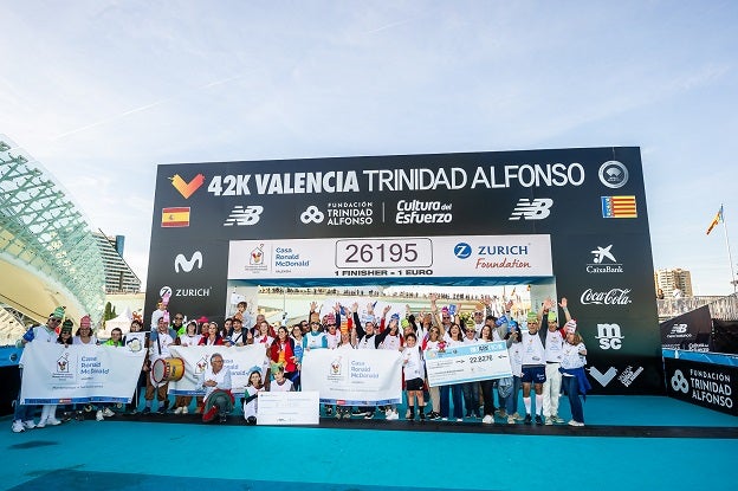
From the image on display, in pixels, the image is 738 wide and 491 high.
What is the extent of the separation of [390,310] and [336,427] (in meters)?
3.88

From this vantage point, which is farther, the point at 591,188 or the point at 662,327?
the point at 662,327

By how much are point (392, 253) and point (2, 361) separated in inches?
362

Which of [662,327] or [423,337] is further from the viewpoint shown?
[662,327]

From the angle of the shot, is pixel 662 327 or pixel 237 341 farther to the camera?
pixel 662 327

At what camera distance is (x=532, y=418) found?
7.95 m

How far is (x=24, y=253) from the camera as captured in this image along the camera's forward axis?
40.4m

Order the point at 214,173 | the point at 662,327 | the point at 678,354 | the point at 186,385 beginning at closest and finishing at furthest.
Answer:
the point at 186,385
the point at 678,354
the point at 214,173
the point at 662,327

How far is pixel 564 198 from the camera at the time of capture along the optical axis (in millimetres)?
11820

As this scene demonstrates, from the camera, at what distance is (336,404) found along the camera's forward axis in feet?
26.5

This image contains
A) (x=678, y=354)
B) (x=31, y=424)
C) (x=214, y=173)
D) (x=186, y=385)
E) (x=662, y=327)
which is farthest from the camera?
(x=662, y=327)

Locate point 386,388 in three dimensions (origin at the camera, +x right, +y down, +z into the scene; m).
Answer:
(0.34, 2.87, 8.10)

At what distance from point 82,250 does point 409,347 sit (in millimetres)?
56199

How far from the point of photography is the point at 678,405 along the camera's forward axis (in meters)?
9.55

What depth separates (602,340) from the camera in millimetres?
11227

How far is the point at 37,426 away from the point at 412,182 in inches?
404

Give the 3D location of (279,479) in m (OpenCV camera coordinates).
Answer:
(-1.06, 2.79, 4.82)

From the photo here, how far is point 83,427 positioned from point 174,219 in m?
6.83

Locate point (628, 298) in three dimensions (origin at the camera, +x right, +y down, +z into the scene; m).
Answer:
(7.27, 1.49, 11.32)

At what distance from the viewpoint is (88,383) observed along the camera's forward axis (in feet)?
26.6

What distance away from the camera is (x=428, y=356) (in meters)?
8.05

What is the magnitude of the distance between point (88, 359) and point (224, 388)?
2.84 meters

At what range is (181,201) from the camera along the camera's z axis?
42.2 ft
